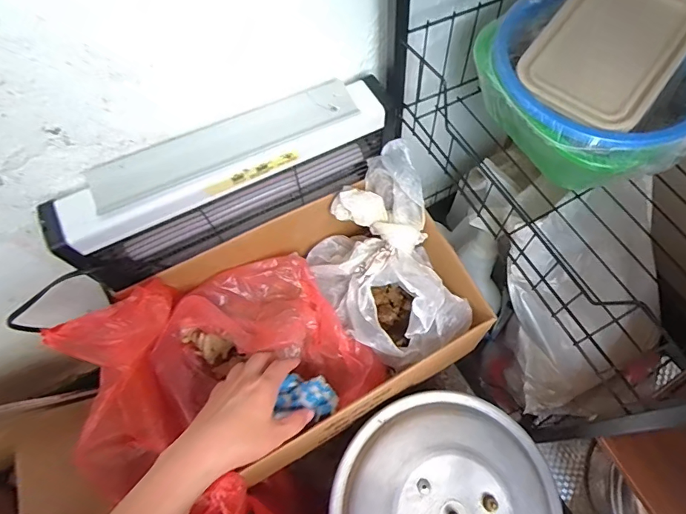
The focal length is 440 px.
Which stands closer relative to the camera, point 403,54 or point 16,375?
point 403,54

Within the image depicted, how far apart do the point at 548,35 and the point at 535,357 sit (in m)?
0.370

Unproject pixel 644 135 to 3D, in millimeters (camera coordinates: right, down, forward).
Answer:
(267, -108, 363)

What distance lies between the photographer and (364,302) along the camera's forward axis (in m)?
0.514

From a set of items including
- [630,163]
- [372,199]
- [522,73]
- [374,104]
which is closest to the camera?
[630,163]

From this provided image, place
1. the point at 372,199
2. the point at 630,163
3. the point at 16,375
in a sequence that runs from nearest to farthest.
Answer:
the point at 630,163 → the point at 372,199 → the point at 16,375

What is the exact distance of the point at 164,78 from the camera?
1.335 ft

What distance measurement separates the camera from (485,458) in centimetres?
45.1

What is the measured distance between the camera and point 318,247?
0.576m

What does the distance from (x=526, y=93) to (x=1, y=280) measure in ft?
1.831

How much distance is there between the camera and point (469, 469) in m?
0.446

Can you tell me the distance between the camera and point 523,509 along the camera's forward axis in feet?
1.426

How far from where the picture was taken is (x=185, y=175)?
0.424 metres

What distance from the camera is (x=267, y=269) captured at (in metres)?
0.544

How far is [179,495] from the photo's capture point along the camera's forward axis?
0.331 m

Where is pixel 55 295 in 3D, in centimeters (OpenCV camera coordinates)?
(-33.7, 4.5, 55.6)

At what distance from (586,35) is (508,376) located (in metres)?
0.454

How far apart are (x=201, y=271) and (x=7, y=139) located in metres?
0.214

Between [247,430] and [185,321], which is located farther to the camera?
[185,321]

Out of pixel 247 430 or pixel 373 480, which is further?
pixel 373 480

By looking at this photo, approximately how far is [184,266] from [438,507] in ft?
1.222

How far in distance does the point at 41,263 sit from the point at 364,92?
15.17 inches

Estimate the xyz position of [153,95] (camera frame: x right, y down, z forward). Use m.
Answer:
(-0.167, -0.144, 0.412)
